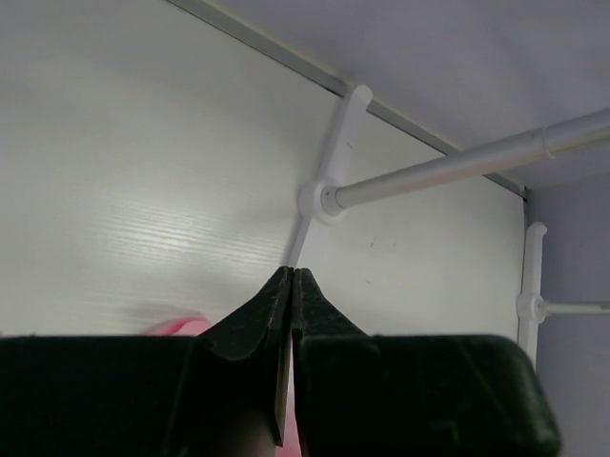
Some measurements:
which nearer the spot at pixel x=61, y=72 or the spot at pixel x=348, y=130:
the spot at pixel x=61, y=72
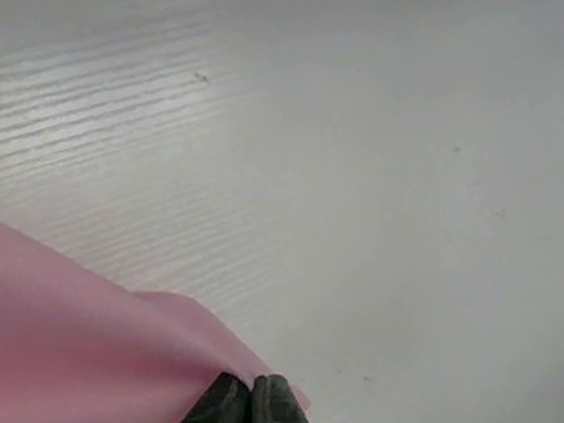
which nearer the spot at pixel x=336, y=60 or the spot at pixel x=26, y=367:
the spot at pixel x=26, y=367
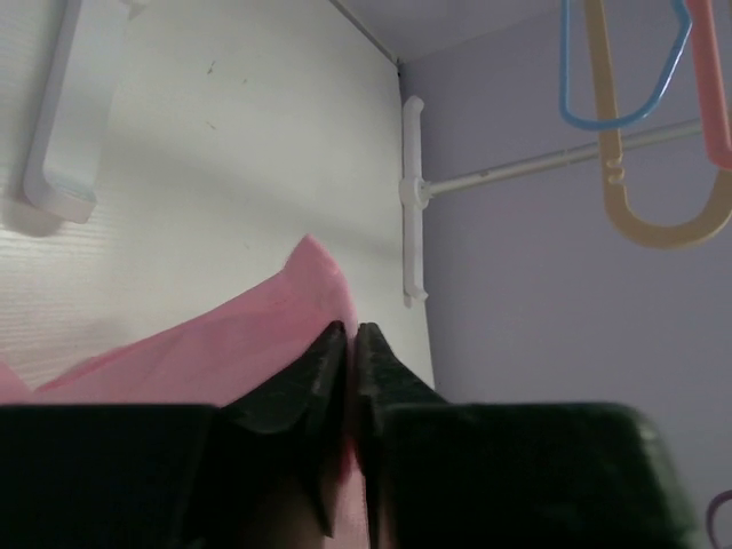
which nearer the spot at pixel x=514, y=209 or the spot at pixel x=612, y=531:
the spot at pixel x=612, y=531
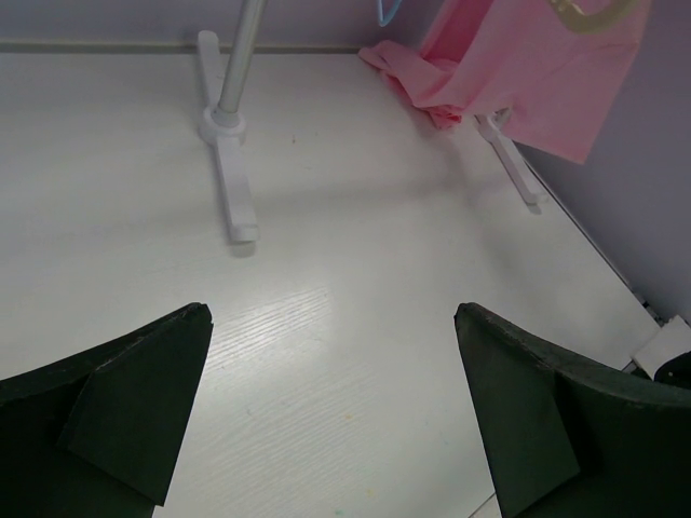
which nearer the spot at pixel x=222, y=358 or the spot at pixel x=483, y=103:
the spot at pixel x=222, y=358
